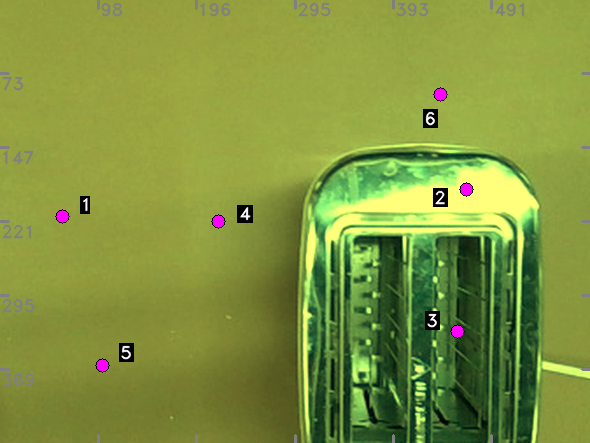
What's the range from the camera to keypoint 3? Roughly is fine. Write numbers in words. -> five hundred twenty-five millimetres
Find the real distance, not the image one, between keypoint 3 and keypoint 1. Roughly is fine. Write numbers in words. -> three hundred sixty-eight millimetres
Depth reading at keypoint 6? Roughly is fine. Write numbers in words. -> six hundred twelve millimetres
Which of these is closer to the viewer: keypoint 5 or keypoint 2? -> keypoint 2
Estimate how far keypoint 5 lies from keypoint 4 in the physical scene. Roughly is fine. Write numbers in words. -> one hundred seventy-four millimetres
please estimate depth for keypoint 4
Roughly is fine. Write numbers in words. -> six hundred nineteen millimetres
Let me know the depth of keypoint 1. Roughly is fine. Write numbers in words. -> six hundred twenty-four millimetres
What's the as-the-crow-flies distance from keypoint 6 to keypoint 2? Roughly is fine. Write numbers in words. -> two hundred five millimetres
